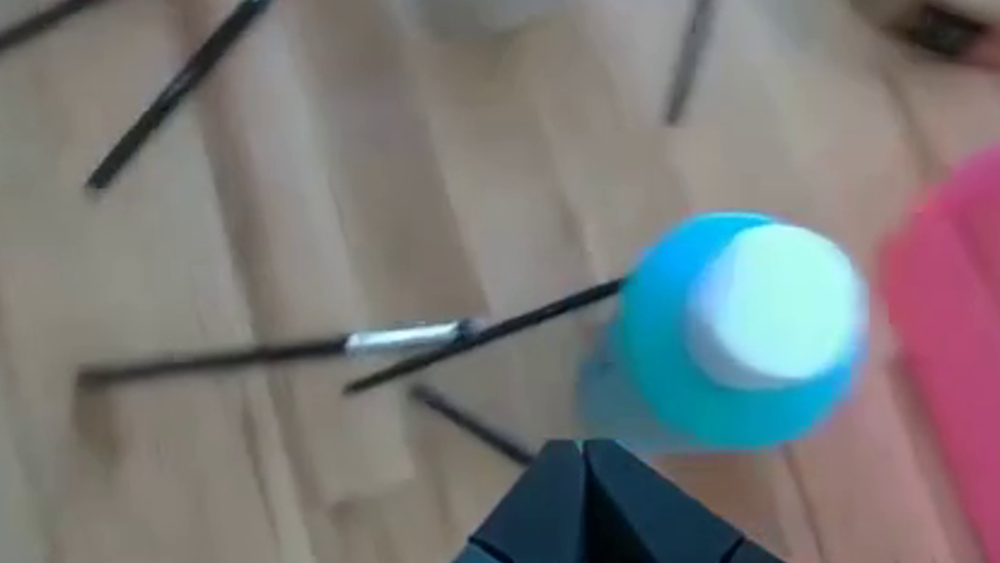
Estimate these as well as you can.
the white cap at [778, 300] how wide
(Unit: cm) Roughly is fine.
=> 3 centimeters
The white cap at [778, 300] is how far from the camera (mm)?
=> 133 millimeters
